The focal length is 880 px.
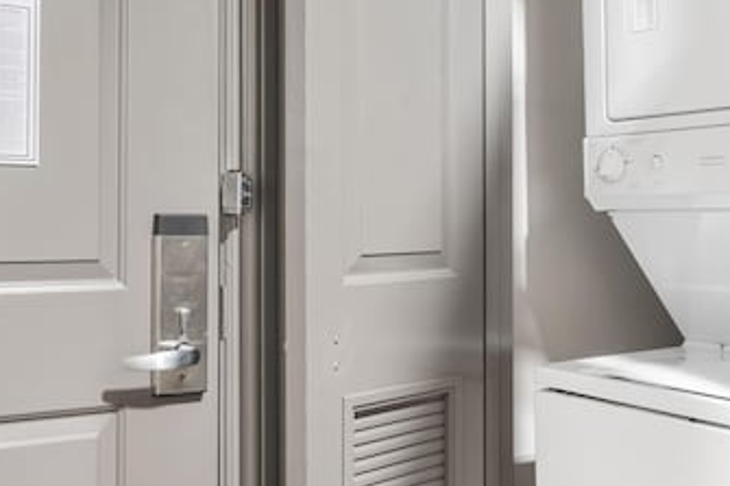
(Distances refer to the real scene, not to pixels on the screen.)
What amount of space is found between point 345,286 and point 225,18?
0.46 metres

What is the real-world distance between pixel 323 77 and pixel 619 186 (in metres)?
0.53

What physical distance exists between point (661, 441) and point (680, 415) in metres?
0.05

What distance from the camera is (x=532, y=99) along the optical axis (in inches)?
66.8

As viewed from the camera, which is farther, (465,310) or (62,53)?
(465,310)

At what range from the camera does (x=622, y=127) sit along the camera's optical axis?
4.77ft

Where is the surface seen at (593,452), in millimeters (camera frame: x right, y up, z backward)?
(331, -303, -1322)

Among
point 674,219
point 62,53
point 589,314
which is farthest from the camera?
point 589,314

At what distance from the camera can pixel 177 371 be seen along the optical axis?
51.6 inches

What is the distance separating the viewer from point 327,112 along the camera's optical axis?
1.29m

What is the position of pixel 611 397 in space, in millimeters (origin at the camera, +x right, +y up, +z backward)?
(352, -221, -1303)

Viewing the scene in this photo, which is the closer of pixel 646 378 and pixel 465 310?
pixel 646 378

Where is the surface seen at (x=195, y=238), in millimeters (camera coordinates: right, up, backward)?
(-260, 7, -1322)

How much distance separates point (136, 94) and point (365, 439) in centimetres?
64

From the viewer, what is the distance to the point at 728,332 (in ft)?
4.82

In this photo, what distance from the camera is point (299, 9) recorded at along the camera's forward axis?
1.27 metres

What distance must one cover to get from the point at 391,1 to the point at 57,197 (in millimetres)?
612

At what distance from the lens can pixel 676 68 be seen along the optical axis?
136 centimetres

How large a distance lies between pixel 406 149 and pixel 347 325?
311 millimetres

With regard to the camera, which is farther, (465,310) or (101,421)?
(465,310)

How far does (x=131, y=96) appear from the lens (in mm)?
1254

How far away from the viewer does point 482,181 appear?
159 centimetres

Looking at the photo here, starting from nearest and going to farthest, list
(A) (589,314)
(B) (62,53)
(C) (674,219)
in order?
(B) (62,53), (C) (674,219), (A) (589,314)
